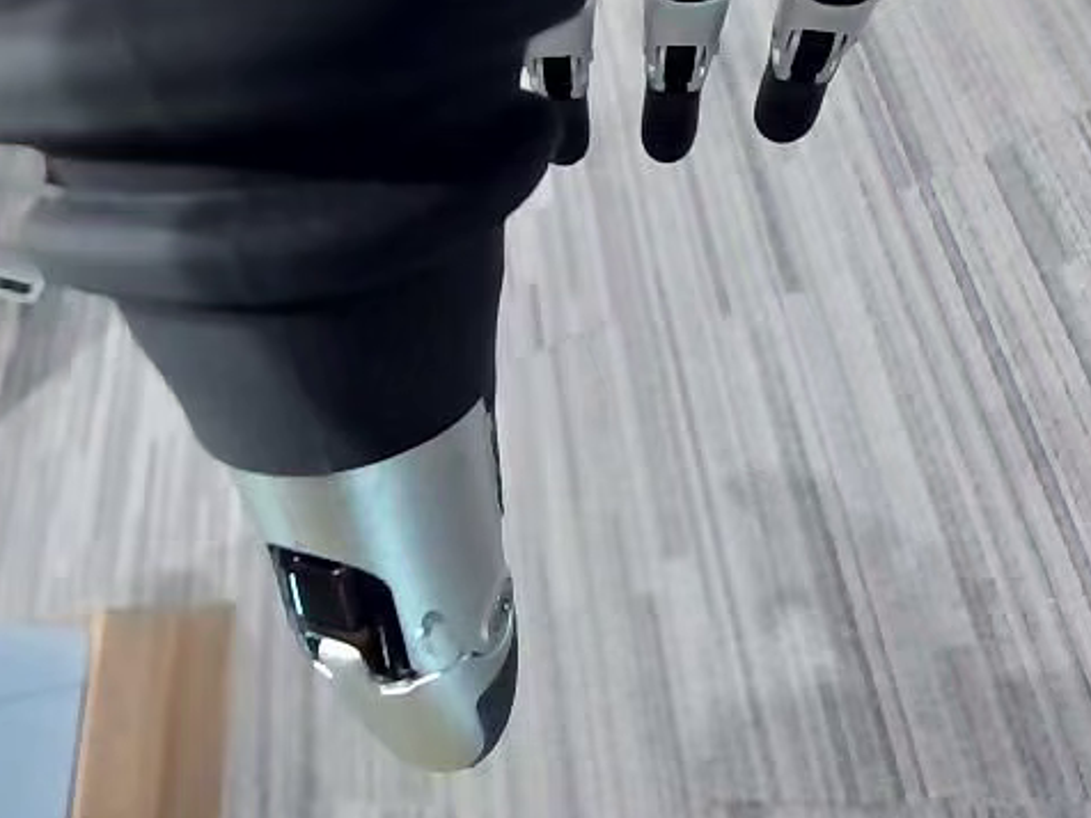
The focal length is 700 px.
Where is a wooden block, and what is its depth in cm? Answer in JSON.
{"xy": [154, 732], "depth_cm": 99.1}
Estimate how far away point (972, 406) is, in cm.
56.2
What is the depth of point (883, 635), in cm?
56.6
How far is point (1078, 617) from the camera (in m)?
0.491
